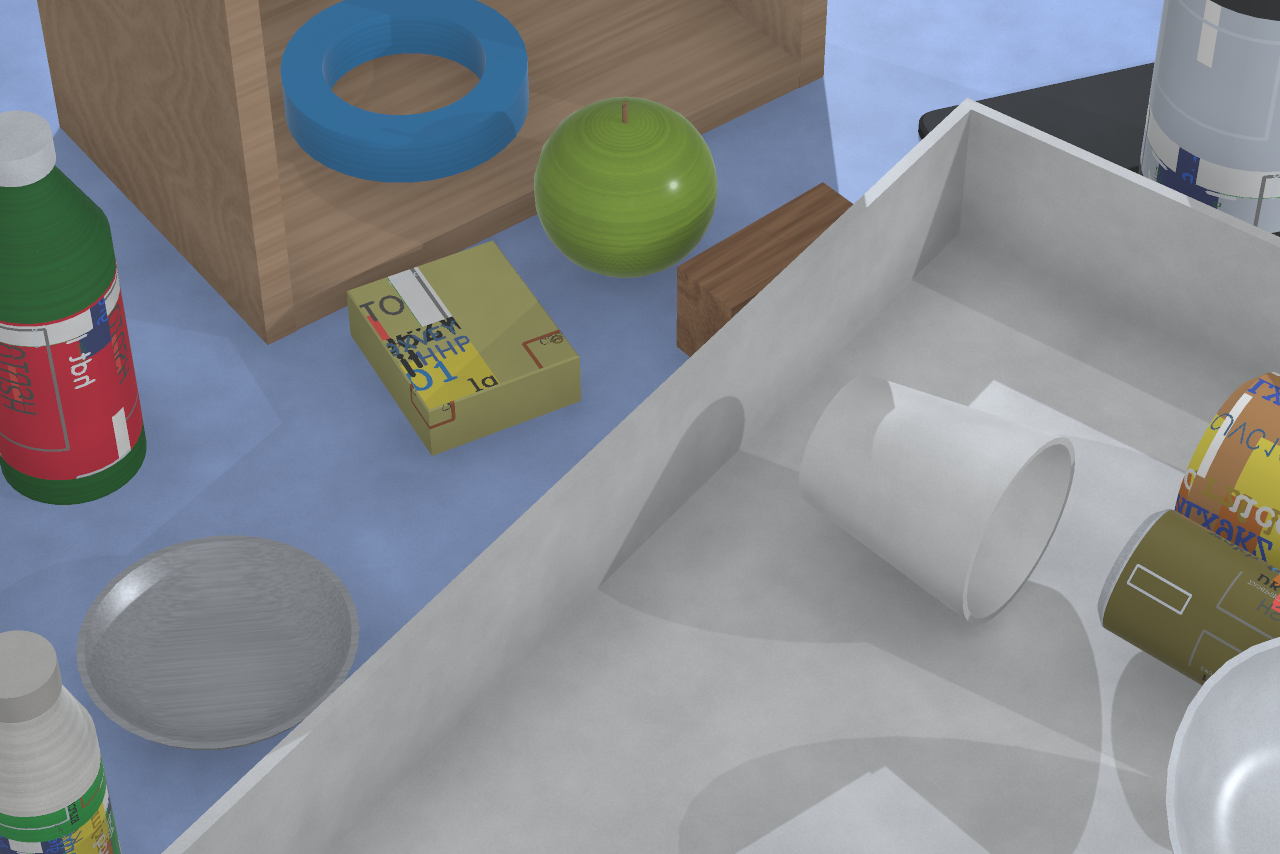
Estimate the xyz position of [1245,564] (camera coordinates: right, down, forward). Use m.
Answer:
(0.229, 0.052, 1.140)

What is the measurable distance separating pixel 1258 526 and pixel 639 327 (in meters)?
0.30

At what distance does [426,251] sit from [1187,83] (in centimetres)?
34.2

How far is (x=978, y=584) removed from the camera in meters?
1.21

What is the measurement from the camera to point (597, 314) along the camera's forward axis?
1.33 meters

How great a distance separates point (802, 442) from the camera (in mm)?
1270

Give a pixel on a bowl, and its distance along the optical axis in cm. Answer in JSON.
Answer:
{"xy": [217, 642], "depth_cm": 119.1}

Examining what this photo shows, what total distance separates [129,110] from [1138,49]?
48.8 centimetres

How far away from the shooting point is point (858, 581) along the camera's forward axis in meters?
1.21

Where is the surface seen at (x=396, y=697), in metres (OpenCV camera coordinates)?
(-0.090, 0.100, 1.110)

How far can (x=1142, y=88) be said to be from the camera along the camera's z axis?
1.43m

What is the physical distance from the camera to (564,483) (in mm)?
1154

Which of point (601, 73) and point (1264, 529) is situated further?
point (601, 73)

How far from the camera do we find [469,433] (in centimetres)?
127.0

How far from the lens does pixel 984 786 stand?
1.14 m

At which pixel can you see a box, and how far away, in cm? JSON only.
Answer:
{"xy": [464, 347], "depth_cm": 127.6}

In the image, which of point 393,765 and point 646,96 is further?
point 646,96

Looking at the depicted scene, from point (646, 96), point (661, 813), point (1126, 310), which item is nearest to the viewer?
point (661, 813)

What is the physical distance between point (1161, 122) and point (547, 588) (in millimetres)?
349
